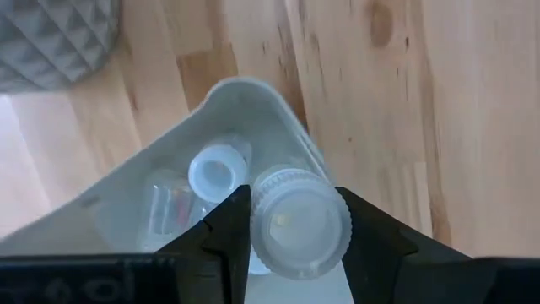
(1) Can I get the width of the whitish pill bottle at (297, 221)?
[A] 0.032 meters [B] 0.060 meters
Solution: A
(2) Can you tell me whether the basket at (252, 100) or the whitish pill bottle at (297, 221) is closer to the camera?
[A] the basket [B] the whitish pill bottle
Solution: B
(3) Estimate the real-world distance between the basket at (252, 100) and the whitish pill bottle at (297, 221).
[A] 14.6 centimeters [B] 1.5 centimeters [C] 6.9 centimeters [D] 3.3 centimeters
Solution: A
